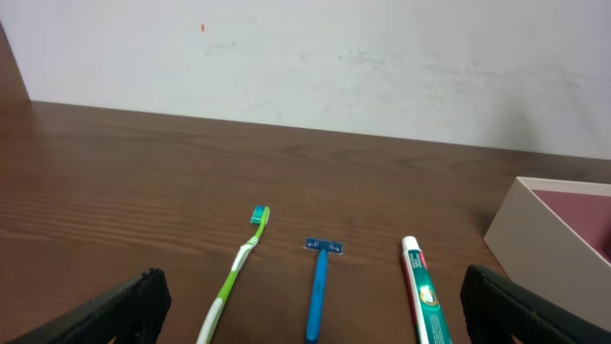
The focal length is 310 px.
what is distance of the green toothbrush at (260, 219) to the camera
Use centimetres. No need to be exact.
Around 36 cm.
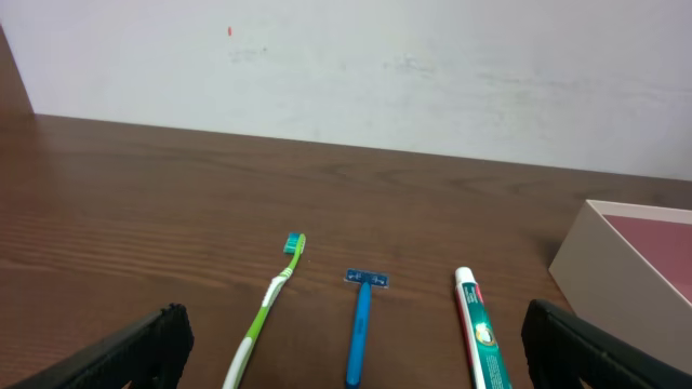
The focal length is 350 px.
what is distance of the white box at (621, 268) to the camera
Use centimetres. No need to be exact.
Around 28 cm.
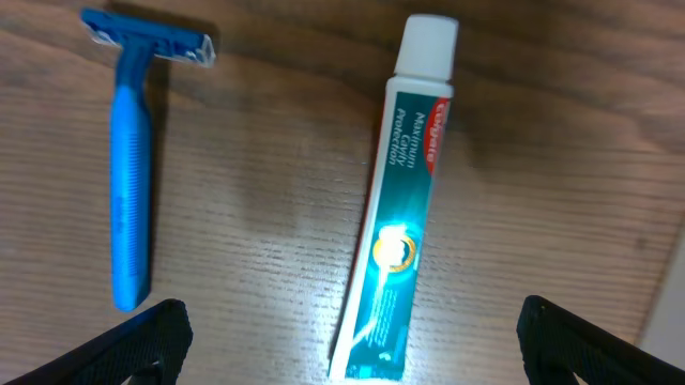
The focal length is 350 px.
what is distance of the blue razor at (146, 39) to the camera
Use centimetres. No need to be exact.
Around 12 cm.
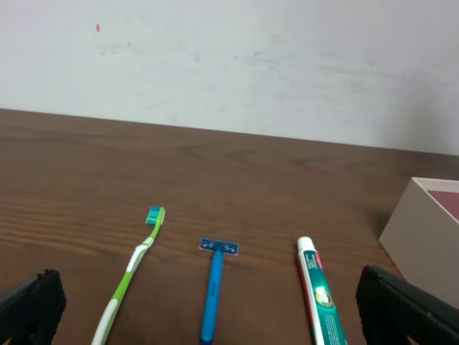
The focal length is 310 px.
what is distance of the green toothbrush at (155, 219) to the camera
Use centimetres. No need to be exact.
Around 36 cm.
